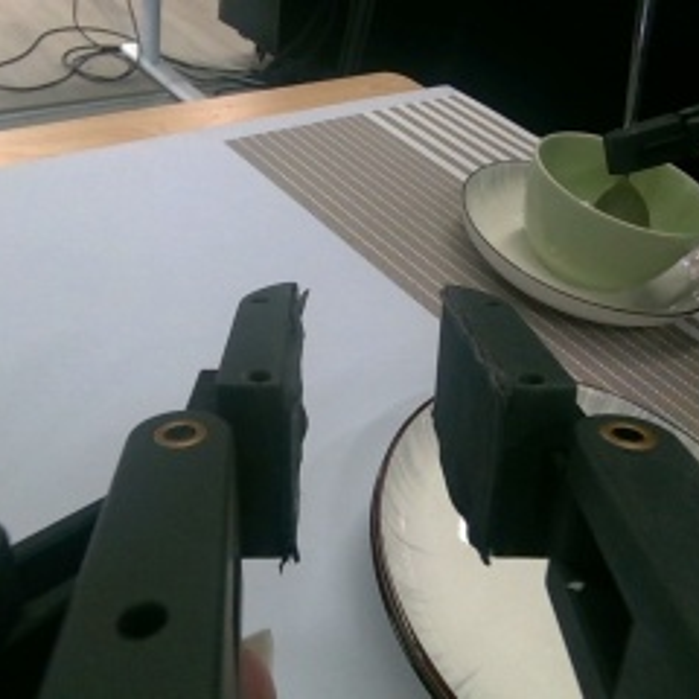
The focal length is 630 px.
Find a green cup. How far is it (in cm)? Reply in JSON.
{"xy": [604, 254], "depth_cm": 38.0}
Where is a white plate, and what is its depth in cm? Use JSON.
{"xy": [682, 289], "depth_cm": 42.0}
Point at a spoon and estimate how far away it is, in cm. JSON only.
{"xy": [618, 196], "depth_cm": 43.4}
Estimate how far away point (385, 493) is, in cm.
23.8
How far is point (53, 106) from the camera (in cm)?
176.3
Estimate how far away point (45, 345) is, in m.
0.307
